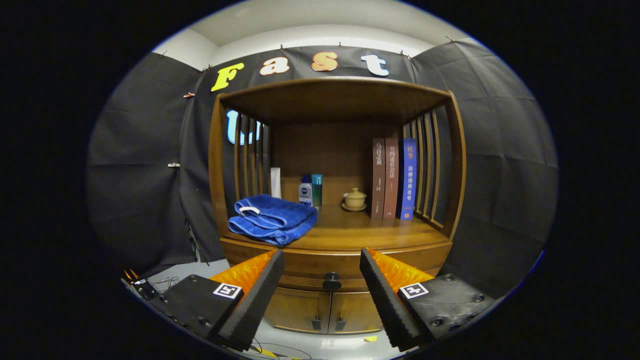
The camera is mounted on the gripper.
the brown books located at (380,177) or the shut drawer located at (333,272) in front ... The shut drawer
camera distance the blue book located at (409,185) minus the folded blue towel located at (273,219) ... 7.5 cm
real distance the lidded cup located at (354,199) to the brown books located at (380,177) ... 12.6 cm
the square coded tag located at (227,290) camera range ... 5.8 cm
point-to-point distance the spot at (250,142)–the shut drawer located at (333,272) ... 48.5 cm
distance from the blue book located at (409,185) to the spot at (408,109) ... 25.0 cm
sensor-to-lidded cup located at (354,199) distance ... 52.3 cm
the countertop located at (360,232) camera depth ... 36.5 cm
